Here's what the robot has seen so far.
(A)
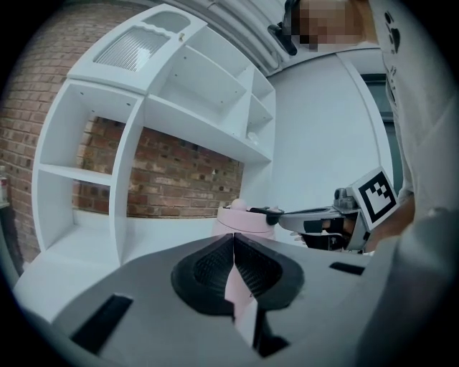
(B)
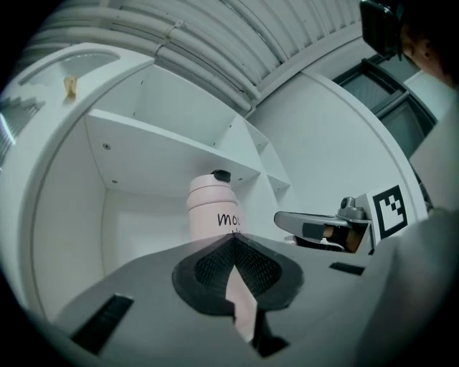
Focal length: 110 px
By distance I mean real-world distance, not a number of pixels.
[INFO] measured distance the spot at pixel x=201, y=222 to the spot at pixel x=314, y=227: 15.5 cm.
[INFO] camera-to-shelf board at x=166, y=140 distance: 14.4 cm.
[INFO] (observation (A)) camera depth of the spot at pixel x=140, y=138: 42.7 cm.
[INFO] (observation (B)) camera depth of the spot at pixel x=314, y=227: 11.1 cm.
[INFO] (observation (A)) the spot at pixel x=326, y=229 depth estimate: 12.3 cm.
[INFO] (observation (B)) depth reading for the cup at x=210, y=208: 15.8 cm.
